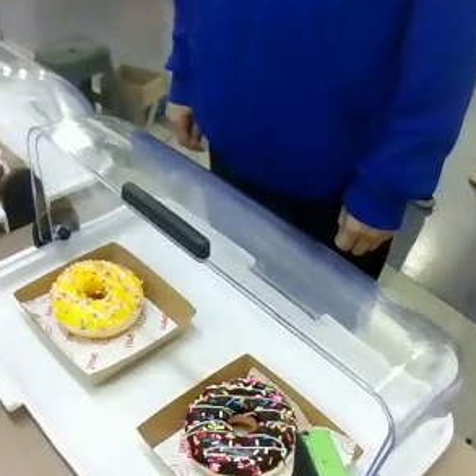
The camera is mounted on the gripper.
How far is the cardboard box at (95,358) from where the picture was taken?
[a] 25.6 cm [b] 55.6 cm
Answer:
b
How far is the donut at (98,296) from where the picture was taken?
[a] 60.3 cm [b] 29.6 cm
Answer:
a
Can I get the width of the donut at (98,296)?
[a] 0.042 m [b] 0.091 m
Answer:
b
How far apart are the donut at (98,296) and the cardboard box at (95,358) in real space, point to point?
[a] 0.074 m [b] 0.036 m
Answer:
a
